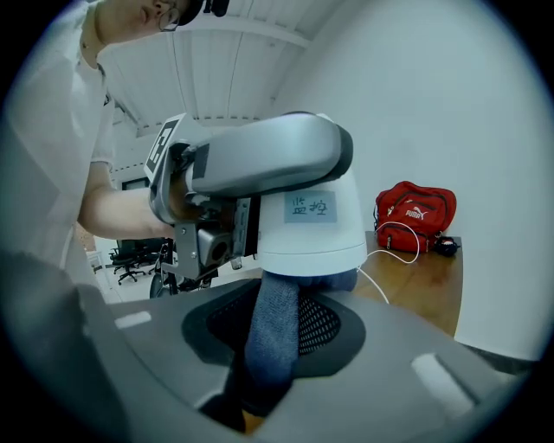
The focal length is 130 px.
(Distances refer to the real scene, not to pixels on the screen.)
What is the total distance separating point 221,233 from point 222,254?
0.023 m

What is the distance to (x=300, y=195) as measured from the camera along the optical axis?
0.084 m

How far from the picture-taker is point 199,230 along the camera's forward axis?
0.111m

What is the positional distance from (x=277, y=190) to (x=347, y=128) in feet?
3.692

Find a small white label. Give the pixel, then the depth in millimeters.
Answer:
(312, 206), 82 millimeters

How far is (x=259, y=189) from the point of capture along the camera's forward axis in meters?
0.082

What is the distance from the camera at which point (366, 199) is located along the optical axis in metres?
0.823

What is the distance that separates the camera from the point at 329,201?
2.79 inches

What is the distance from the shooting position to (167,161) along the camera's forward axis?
9.0 centimetres

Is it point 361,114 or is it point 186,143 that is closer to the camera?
point 186,143

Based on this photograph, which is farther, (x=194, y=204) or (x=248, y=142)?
(x=194, y=204)

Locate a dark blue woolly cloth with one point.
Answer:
[275, 321]

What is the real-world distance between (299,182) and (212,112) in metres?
2.864

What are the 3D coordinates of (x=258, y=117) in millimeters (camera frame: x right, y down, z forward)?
(-397, -2072, 2286)

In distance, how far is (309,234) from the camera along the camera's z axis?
8.1cm

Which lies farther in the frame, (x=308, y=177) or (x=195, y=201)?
(x=195, y=201)

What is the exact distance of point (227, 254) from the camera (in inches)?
5.12

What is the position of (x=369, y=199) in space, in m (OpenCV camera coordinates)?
(0.641, -0.130, 0.805)

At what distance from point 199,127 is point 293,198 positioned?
12.7 cm
